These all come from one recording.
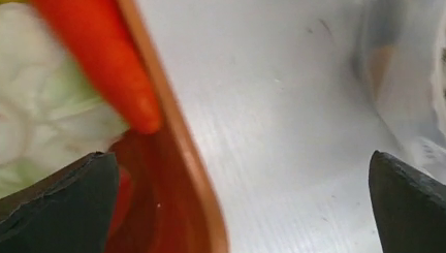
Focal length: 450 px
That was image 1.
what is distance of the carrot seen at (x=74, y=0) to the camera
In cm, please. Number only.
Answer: 21.0
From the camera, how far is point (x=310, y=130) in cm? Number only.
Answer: 39.7
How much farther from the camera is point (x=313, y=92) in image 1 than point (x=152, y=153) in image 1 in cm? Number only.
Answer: 8.0
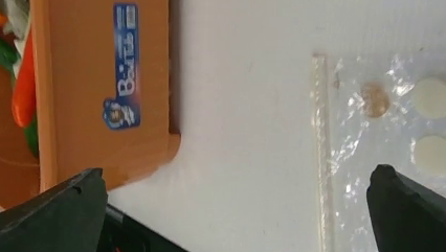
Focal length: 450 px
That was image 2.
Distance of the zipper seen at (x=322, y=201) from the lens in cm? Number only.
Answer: 39.5
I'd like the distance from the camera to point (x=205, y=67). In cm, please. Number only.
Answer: 46.9
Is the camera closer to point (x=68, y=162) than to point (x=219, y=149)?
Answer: Yes
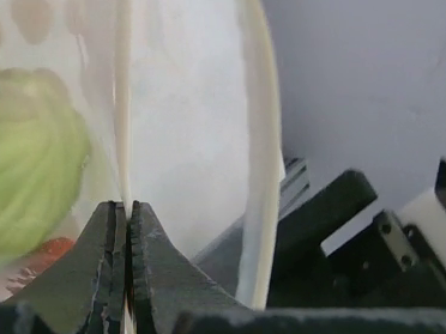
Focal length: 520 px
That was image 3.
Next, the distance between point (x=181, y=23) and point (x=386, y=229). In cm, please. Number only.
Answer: 33.9
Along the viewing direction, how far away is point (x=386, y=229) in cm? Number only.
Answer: 30.6
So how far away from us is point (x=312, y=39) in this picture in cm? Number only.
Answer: 71.9
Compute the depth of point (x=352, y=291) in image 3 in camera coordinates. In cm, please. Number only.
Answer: 31.5
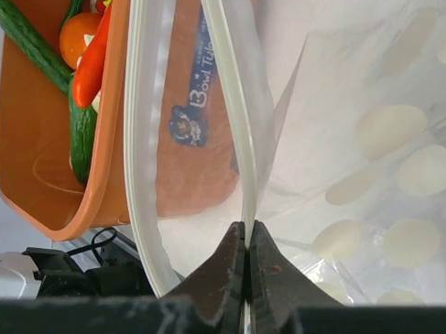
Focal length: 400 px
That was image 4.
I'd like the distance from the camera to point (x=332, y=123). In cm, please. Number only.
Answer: 33.6
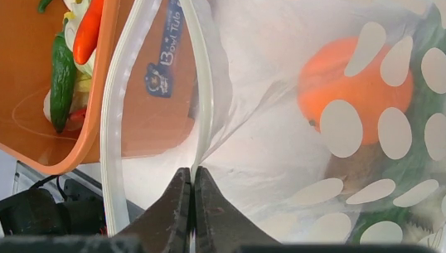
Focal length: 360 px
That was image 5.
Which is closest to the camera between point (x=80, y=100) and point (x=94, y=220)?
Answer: point (x=80, y=100)
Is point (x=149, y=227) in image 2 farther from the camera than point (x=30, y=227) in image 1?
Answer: Yes
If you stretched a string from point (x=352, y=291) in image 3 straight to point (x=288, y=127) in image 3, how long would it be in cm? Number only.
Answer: 50.7
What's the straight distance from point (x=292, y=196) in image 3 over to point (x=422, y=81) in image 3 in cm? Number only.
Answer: 23.6
